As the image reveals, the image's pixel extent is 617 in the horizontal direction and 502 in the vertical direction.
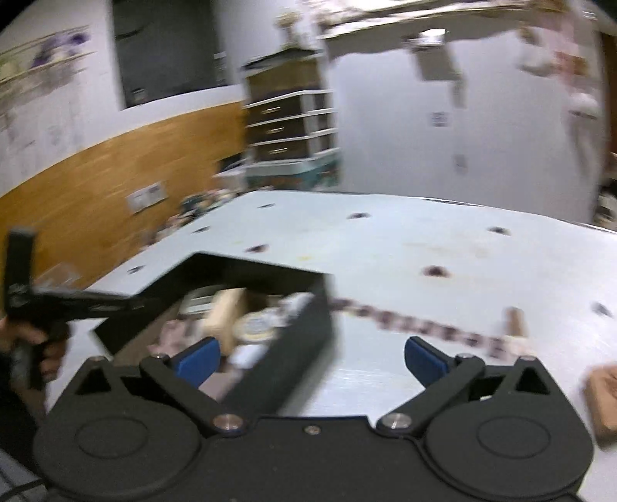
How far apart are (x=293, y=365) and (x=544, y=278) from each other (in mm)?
314

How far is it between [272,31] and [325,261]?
49.87 inches

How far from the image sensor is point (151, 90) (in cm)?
96.7

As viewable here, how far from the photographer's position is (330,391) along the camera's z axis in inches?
8.70

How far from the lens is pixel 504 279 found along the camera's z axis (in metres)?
0.293

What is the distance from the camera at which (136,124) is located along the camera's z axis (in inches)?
36.47

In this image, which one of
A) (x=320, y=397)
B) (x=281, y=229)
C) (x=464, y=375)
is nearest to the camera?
(x=464, y=375)

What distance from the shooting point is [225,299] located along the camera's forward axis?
0.289 meters

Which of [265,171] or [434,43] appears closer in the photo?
[434,43]

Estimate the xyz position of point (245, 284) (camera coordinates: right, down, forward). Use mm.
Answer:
(-78, 18, 318)

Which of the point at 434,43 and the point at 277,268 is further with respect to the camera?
the point at 434,43

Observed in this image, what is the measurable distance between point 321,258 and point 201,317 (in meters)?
0.190

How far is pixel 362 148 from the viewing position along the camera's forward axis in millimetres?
1138

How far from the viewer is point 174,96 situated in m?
1.027

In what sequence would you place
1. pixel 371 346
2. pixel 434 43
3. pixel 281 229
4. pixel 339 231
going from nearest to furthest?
pixel 371 346 < pixel 339 231 < pixel 281 229 < pixel 434 43

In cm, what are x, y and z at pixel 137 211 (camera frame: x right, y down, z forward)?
(-74.5, -23.6, 102.4)

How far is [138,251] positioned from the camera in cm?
106.0

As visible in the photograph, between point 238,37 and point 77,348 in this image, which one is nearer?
point 77,348

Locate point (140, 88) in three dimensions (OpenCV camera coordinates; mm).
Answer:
(-778, -800, 916)

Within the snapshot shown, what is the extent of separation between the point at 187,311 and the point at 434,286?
0.287m

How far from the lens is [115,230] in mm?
958

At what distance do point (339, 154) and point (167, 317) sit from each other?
1.097m

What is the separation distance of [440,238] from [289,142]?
0.861 meters
